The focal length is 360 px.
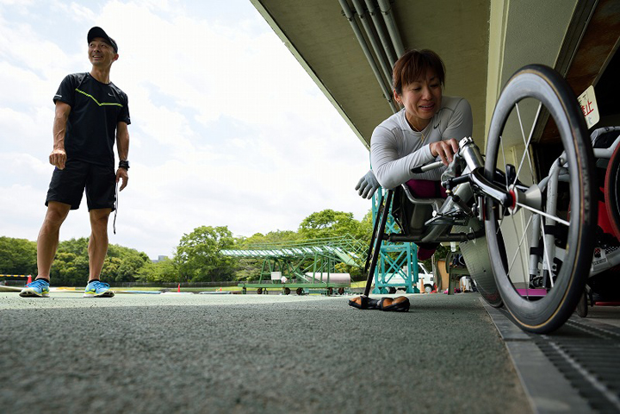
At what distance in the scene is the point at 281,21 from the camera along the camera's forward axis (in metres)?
4.92

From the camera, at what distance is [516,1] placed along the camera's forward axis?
292 cm

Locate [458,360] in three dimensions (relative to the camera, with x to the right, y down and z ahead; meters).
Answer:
(0.26, 0.27, 0.65)

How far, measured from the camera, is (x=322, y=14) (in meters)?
4.80

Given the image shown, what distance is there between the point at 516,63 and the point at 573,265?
12.6 ft

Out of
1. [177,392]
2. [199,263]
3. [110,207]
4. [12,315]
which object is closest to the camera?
[177,392]

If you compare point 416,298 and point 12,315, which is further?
point 416,298

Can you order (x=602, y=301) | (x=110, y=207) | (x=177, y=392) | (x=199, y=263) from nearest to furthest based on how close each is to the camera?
(x=177, y=392) → (x=602, y=301) → (x=110, y=207) → (x=199, y=263)

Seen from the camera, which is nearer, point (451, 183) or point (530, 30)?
point (451, 183)

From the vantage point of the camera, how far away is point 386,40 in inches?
199

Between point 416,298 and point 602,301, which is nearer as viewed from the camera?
point 602,301

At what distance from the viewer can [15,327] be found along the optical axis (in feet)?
2.66

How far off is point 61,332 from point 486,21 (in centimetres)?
556

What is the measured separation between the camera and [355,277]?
106ft

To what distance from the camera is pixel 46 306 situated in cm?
155

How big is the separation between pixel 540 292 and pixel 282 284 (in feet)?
57.5

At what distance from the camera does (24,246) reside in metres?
42.1

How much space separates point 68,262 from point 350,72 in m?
42.6

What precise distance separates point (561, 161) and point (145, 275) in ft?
144

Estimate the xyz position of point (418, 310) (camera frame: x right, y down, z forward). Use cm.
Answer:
(54, 51, 181)

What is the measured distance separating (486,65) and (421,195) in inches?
197

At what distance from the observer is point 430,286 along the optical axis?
56.9ft

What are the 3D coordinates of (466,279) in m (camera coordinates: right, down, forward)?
(3.64, 1.68, 8.45)
